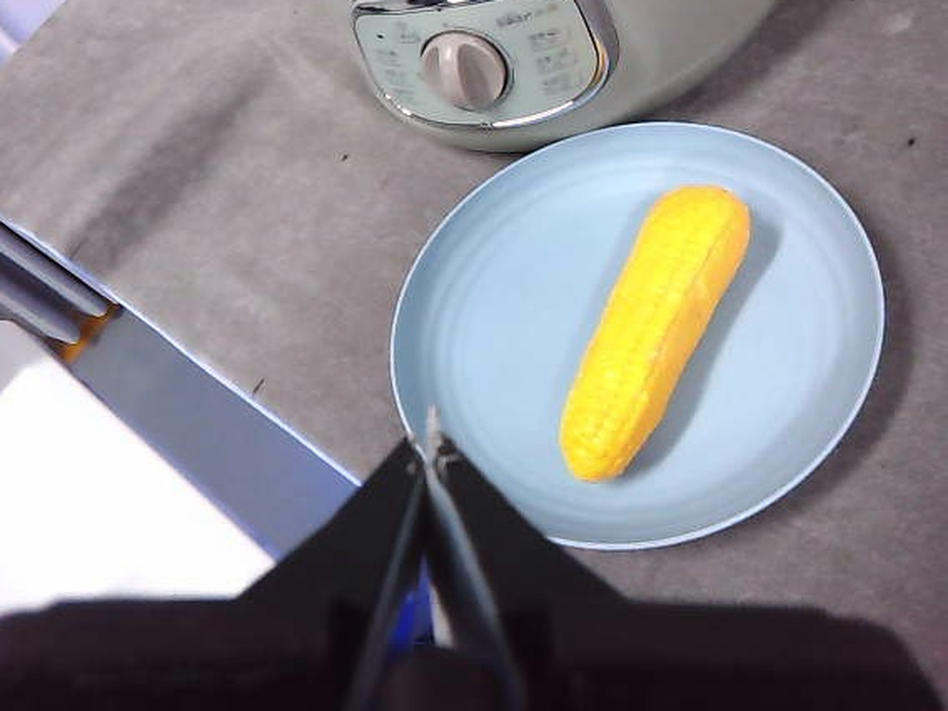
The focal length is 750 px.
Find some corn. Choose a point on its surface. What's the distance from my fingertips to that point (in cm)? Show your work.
Where the fingertips would meet: pixel (426, 453), depth: about 13.4 cm
Corn: pixel (686, 256), depth: about 29.5 cm
Ahead = object depth - fingertip depth = 29.5 - 13.4 = 16.1 cm
Right of the fingertips: about 10.1 cm
Down from the fingertips: about -4.6 cm
Straight-line distance = sqrt(ahead^2 + right^2 + down^2) = sqrt(16.1^2 + 10.1^2 + (-4.6)^2) = 19.6 cm
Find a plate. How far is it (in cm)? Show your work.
Location: (508, 284)
Edges: (471, 194), (822, 460)
Size in the image = sqrt((822 - 471)^2 + (460 - 194)^2) = 440 px
Physical size: about 19.6 cm
Distance from the camera = focal length * physical size / size in the image = 750 * 19.6 / 440 = 33.4 cm
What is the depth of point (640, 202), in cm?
35.8
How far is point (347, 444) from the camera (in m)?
0.359
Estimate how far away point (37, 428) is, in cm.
45.1
